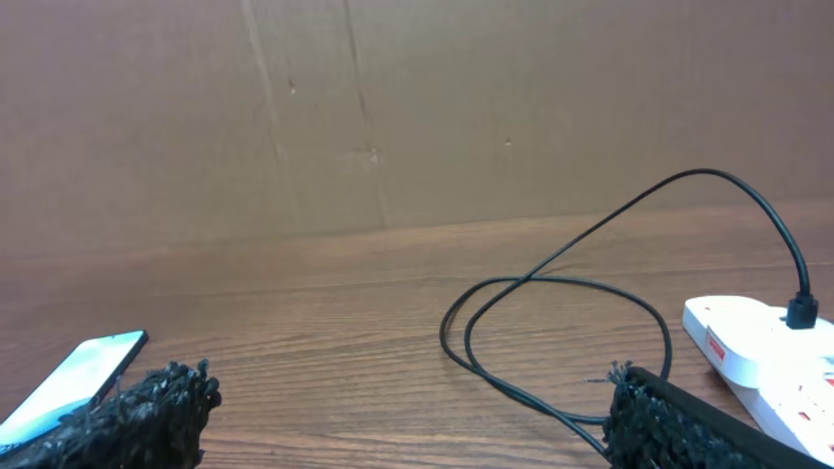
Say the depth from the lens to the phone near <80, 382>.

0.396 m.

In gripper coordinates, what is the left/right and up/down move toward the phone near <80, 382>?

Left: 0.318 m; down: 0.222 m.

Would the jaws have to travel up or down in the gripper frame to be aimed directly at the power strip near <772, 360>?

Down.

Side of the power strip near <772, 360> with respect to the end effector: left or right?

Right.

